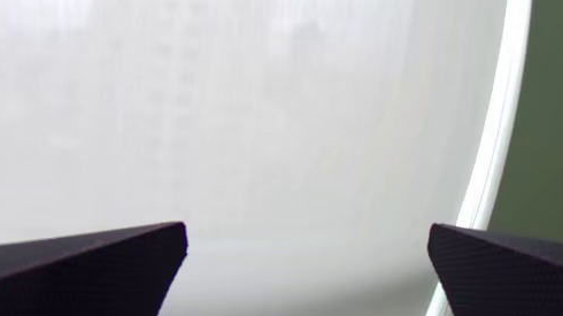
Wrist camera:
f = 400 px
The estimated depth of the spot at pixel (261, 49) from the camera is 34.9cm.
The spot at pixel (426, 64) and the spot at pixel (416, 180) are 14.9cm apart.
As far as I can tell, the spot at pixel (117, 302) is 7.2cm from the camera.
The distance from the camera to the spot at pixel (416, 180) is 48.8cm.
The spot at pixel (530, 178) lies at roughly 58.0cm from the camera.
The real-world distance between the spot at pixel (314, 132) and the spot at pixel (261, 49) is approximately 10.3cm.
The spot at pixel (318, 178) lies at roughly 42.0cm from the camera.
